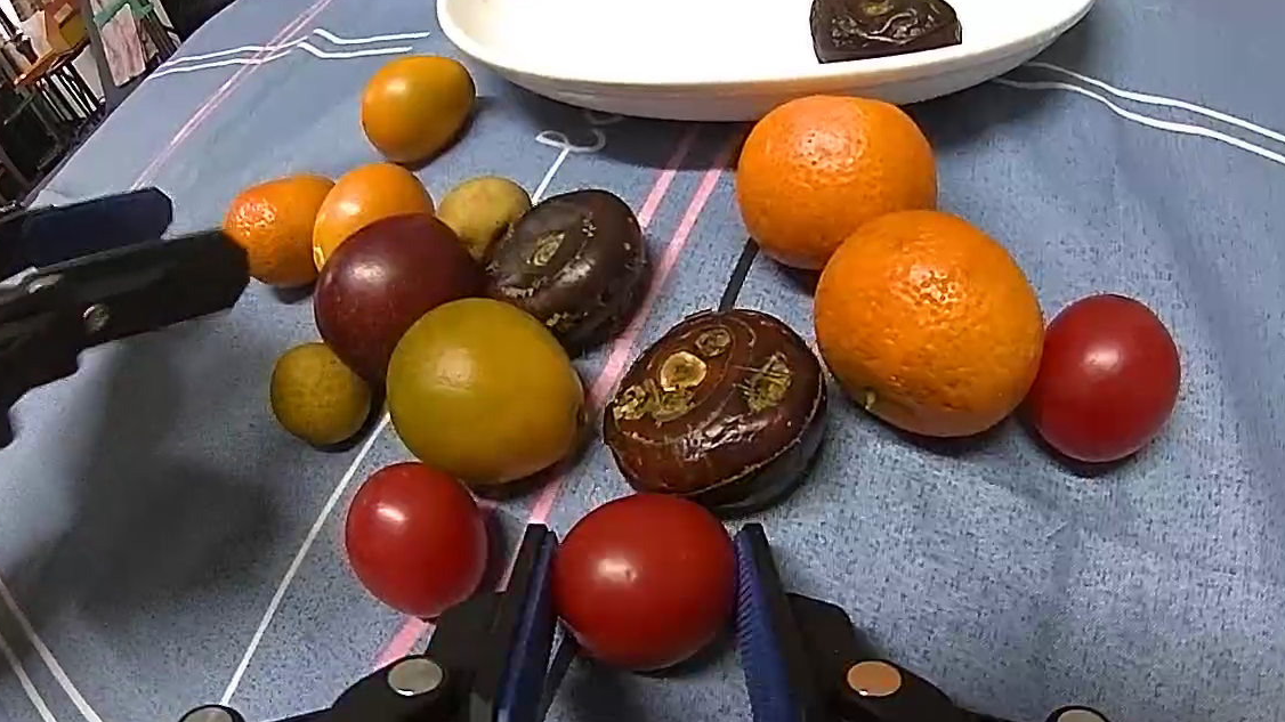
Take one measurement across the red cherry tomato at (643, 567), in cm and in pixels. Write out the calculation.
Actual span ≈ 2.9 cm
Edge pixels: (643, 494), (643, 670)
Span in the image = 670 - 494 = 176 px
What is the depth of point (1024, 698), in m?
0.097
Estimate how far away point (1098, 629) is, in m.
0.100
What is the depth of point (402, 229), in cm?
15.6
